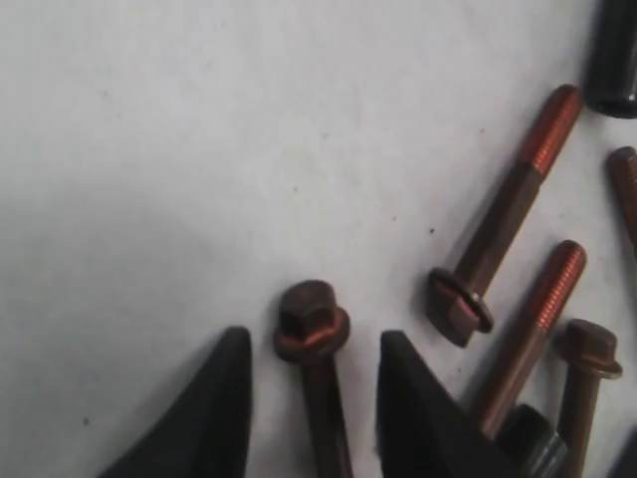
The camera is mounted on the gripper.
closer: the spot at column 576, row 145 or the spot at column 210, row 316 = The spot at column 210, row 316
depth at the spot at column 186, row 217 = 11.3 cm
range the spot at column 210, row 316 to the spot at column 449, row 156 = 7.0 cm
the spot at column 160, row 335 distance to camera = 11.3 cm
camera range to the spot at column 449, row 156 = 12.8 cm
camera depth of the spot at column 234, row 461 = 10.2 cm
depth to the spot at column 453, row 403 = 9.4 cm
